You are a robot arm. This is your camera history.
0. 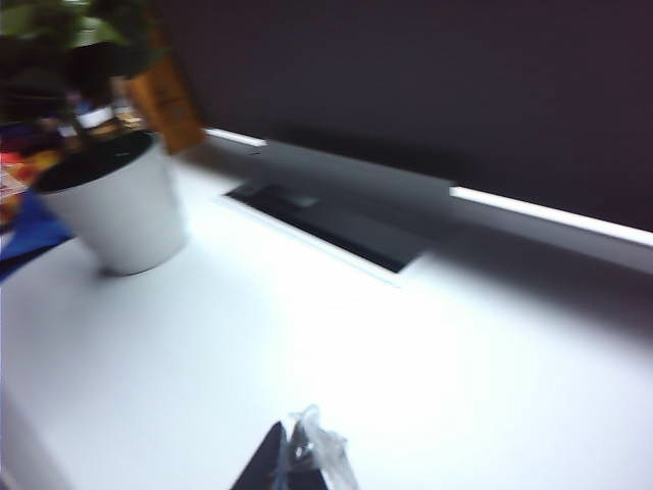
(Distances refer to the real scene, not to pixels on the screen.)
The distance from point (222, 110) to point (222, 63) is 96 mm.
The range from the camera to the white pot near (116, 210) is 472 mm.
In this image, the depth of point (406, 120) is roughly 537 mm.
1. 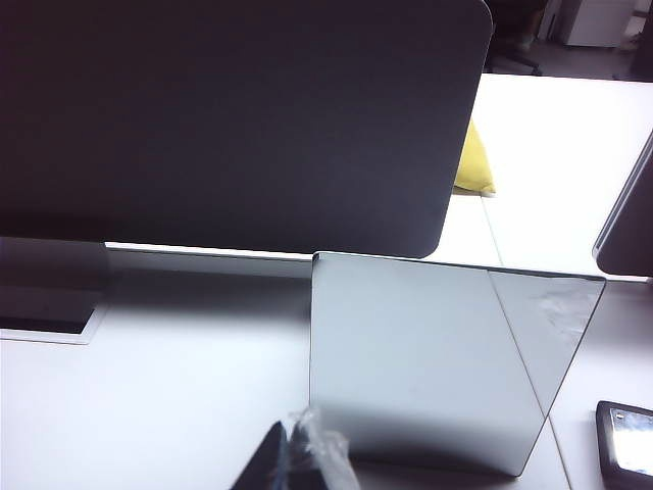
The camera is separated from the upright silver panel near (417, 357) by 351 mm.
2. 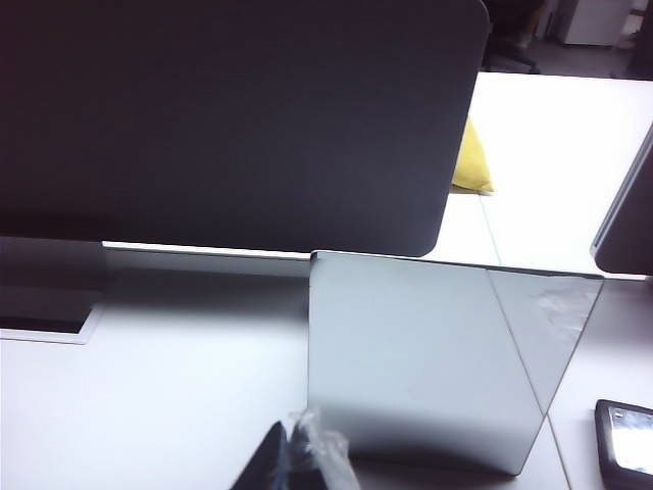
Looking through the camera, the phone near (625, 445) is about 428 mm away.
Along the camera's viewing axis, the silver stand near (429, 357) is 349 mm out.
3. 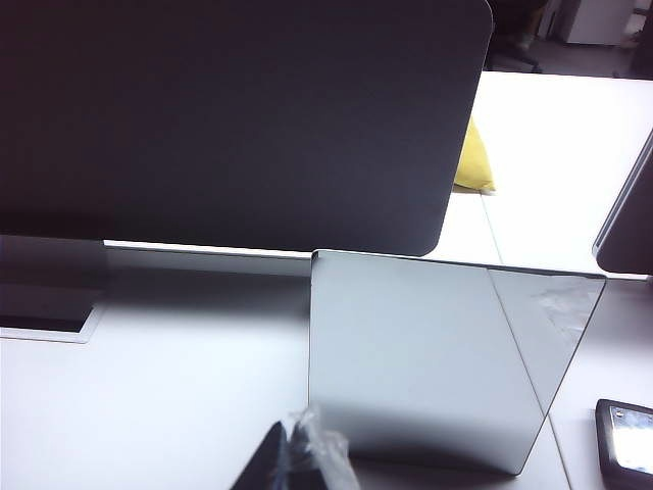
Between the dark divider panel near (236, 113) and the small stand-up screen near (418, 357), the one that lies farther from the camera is the dark divider panel.
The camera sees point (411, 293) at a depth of 316 mm.
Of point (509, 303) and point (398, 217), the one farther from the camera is point (398, 217).
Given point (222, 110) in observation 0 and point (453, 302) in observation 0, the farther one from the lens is point (222, 110) in observation 0.
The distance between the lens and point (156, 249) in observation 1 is 656 mm.
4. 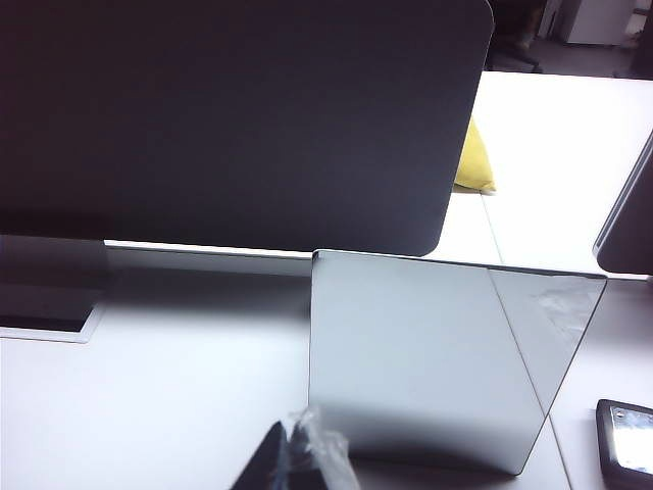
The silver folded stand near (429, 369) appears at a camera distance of 356 mm.
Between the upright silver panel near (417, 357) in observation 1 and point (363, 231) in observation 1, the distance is 241 mm.
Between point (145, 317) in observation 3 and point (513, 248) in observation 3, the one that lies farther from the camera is point (513, 248) in observation 3.
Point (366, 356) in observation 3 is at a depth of 355 mm.
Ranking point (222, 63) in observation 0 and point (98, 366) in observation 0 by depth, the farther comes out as point (222, 63) in observation 0.
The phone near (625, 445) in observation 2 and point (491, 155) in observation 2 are 565 mm apart.
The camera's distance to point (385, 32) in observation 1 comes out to 417 mm.
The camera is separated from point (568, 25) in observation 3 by 3142 mm.
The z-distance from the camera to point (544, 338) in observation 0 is 359 mm.
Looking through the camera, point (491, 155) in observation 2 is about 870 mm away.
